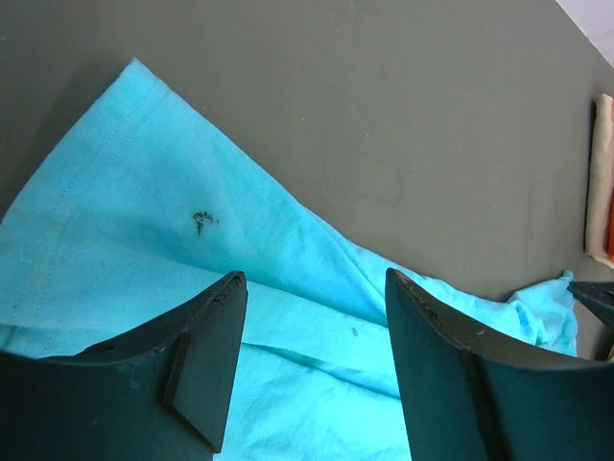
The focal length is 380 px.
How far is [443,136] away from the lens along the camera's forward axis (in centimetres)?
32.8

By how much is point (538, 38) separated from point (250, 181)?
1.424 feet

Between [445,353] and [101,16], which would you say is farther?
[101,16]

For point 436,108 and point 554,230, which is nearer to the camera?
point 436,108

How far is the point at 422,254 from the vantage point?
1.022ft

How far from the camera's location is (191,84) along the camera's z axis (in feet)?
0.638

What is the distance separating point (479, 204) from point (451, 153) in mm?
65

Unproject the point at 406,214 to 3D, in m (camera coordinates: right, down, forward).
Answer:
(0.075, -0.013, 0.298)

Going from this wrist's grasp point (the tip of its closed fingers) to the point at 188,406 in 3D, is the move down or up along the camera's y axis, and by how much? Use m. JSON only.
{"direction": "down", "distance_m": 0.020}

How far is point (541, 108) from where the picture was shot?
1.468ft

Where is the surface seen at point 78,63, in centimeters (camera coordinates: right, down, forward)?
(-10.3, -7.4, 16.4)

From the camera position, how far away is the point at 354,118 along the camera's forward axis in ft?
0.865

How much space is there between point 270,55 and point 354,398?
8.99 inches

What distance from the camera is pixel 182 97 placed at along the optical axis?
19.2 cm

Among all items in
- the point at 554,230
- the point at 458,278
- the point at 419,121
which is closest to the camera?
the point at 419,121

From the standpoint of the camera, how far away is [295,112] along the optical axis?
0.233 m

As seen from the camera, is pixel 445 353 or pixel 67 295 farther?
pixel 67 295

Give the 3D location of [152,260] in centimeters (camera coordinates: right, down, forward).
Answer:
(-7.5, 1.4, 17.6)

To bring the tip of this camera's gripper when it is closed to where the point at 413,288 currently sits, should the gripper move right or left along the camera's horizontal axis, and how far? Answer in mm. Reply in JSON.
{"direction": "right", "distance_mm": 32}

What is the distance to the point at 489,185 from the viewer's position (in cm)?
37.5

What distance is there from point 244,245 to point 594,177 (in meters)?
0.567

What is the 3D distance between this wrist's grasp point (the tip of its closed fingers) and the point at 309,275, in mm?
77

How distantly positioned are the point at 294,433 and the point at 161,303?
0.389ft

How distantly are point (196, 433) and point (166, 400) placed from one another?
2.3cm

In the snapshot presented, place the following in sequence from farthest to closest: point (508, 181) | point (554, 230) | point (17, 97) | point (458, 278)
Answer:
1. point (554, 230)
2. point (508, 181)
3. point (458, 278)
4. point (17, 97)

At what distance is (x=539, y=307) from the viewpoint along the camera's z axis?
428mm

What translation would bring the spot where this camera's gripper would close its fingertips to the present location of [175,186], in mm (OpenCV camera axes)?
(-67, -40, 30)
